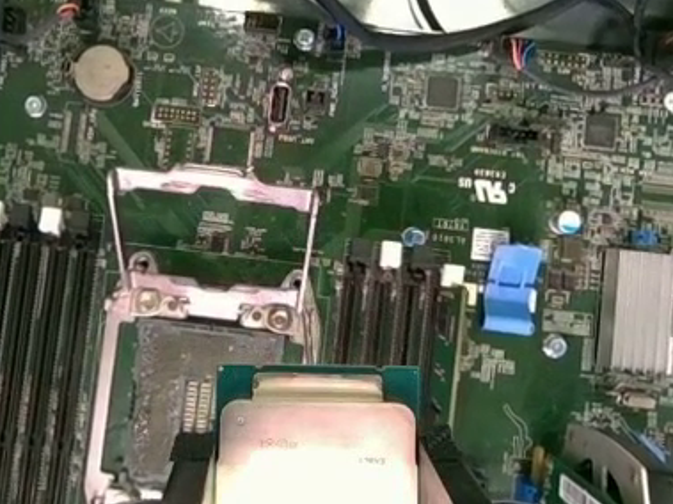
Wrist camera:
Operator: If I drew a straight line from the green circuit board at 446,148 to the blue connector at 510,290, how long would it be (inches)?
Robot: 2in
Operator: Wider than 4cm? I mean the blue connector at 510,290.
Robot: no
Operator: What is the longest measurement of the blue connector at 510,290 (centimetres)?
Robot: 3cm
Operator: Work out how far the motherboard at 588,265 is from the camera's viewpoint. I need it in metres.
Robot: 0.25m
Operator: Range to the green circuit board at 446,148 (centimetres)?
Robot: 25cm
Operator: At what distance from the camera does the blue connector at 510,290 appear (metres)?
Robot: 0.25m
